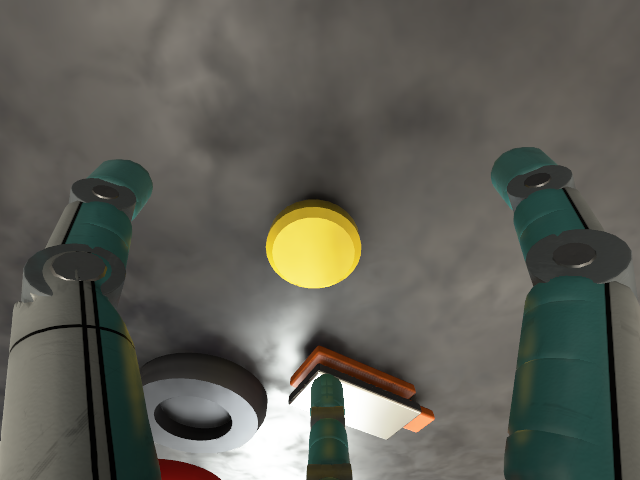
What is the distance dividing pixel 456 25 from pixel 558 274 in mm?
117

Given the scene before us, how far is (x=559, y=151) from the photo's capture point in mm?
155

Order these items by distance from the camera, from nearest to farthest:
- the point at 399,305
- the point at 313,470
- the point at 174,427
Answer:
1. the point at 313,470
2. the point at 399,305
3. the point at 174,427

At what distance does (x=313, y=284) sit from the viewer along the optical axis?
174mm

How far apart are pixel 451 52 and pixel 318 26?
0.059 m

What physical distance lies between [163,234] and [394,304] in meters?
0.150

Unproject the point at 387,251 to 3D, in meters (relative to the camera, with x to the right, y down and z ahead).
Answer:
(0.041, 0.007, 0.184)

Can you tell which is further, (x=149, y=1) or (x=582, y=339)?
(x=149, y=1)

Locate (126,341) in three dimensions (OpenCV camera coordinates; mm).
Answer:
(-39, 20, 61)

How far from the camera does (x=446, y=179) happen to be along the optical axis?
162 millimetres

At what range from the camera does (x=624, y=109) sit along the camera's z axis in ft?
0.477

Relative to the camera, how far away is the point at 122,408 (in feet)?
0.166

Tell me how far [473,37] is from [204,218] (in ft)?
0.512

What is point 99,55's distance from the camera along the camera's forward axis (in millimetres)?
134

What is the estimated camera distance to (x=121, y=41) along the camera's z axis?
0.432 ft

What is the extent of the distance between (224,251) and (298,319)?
0.228 ft

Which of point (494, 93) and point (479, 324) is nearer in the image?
point (494, 93)

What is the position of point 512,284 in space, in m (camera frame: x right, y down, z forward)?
(0.123, 0.029, 0.197)

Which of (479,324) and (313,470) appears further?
(479,324)

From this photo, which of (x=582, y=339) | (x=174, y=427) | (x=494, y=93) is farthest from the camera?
(x=174, y=427)

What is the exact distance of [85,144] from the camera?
0.153 meters

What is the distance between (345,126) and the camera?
149mm

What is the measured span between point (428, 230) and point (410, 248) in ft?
0.049
